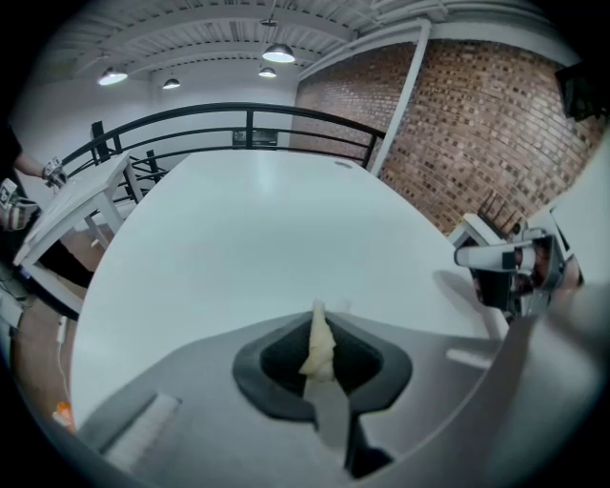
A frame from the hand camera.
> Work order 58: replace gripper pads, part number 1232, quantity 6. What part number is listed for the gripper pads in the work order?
The part number for the gripper pads is 1232.
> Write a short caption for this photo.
White table beside a brick wall
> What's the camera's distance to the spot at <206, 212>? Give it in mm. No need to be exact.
Depth: 169 millimetres.
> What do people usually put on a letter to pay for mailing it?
A postage stamp
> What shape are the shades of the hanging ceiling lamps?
Dome-shaped
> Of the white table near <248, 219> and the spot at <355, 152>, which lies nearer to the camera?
The white table near <248, 219> is closer to the camera.
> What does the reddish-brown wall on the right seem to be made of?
Brick
